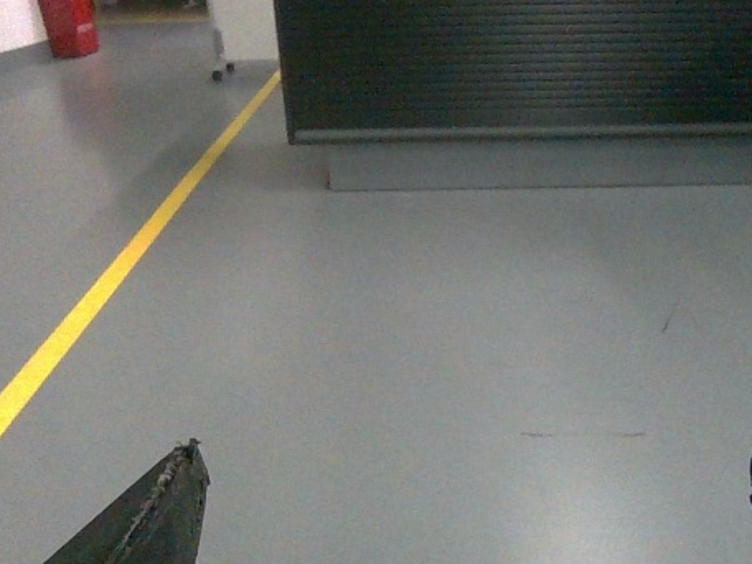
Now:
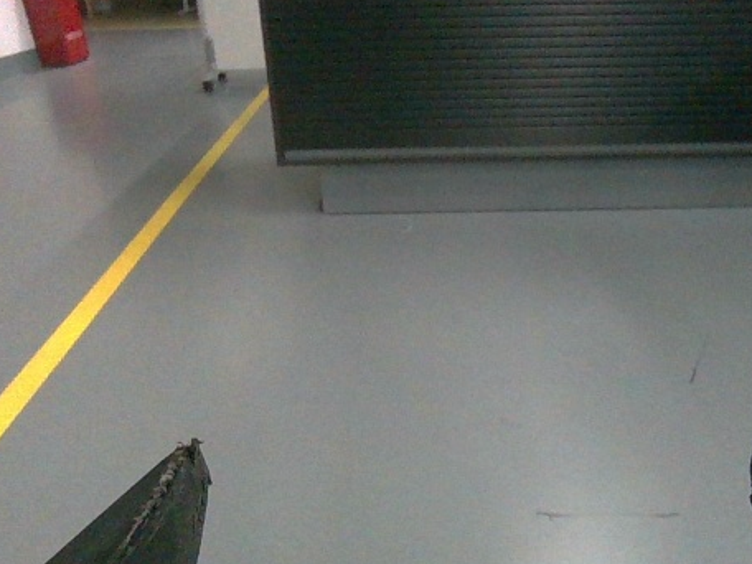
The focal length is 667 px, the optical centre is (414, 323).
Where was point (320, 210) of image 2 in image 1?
[328, 188]
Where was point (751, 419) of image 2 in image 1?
[720, 364]
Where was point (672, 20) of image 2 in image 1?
[655, 9]
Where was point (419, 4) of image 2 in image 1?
out of view
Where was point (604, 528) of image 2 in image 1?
[585, 449]
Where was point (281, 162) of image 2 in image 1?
[292, 141]
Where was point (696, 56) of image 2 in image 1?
[678, 42]
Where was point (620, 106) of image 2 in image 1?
[608, 89]
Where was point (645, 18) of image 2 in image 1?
[630, 7]
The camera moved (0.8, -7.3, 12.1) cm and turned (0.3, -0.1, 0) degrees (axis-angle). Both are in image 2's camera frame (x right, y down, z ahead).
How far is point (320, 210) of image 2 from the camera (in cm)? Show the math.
Match in image 1: (328, 188)
Lens distortion: small
With the camera's turn undone = (328, 188) rotated by (-0.3, 0.1, 0) degrees = (329, 192)
Shift in y = 192 - 210 = -18 px
Pixels from centre = 192 - 323 = -131 px
Depth = (focal length * move down - pixels from centre * move ahead) / shift = (667 * (-7.3) - (-131) * 12.1) / (-18) = (-4869.1 - (-1585.1)) / (-18) = -3284 / (-18) = 182.4 cm
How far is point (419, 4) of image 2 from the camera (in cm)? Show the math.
Match in image 1: out of view, so can't triangulate
Depth by eye ≈ 138.2 cm
